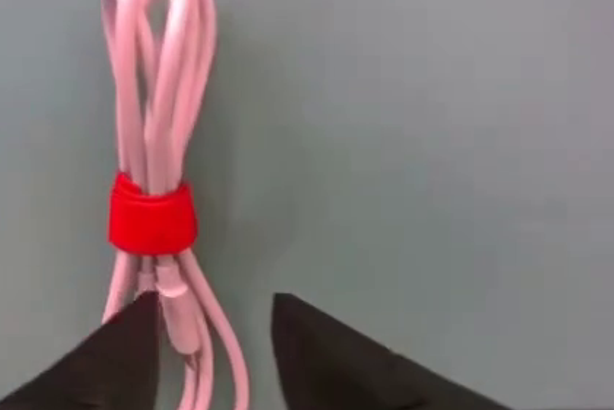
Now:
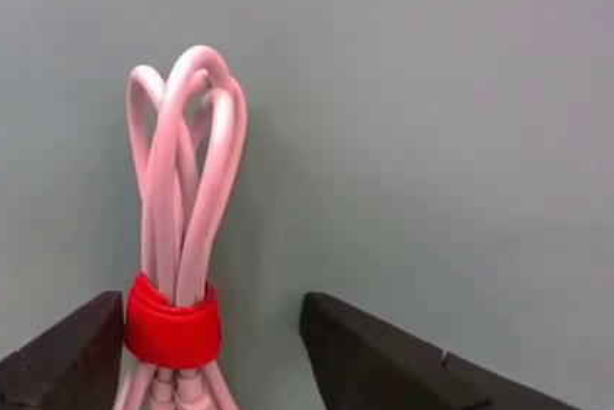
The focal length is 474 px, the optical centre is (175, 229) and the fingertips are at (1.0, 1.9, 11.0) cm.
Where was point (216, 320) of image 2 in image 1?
[191, 211]
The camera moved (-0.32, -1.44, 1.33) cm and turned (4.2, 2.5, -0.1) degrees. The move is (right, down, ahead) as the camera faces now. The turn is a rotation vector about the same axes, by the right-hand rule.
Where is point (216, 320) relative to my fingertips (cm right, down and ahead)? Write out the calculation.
Match in image 1: (191, 211)
Lens distortion: small
Corrected for the turn = (191, 211) rotated by (-4.2, -2.5, 0.1) degrees = (170, 246)
Shift in y = 246 - 320 = -74 px
Pixels from centre = 246 - 229 = 17 px
Depth = (focal length * move down - pixels from centre * move ahead) / shift = (474 * (-1.44) - 17 * 1.33) / (-74) = (-682.56 - 22.61) / (-74) = -705.17 / (-74) = 9.5 cm
Right of the camera = (x - centre x) * depth / focal length = (216 - 175) * 9.5 / 474 = 0.8 cm
Down from the camera = (y - centre y) * depth / focal length = (320 - 229) * 9.5 / 474 = 1.8 cm
Offset = (right, down, depth) - fingertips = (0.8, 1.8, 9.5) - (1.0, 1.9, 11.0) = (-0.2, -0.1, -1.5) cm
Between the fingers? yes
